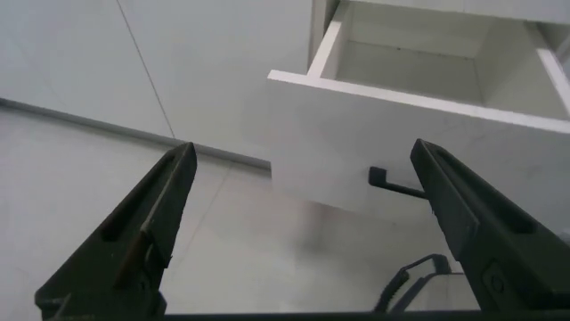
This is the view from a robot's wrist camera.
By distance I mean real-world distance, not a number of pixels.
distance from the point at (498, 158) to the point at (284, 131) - 0.236 m
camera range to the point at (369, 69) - 0.638 m
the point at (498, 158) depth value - 0.305 m
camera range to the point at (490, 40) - 0.587 m
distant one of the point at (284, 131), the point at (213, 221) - The point at (213, 221)
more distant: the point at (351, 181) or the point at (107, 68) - The point at (107, 68)
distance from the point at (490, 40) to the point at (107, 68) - 0.861 m
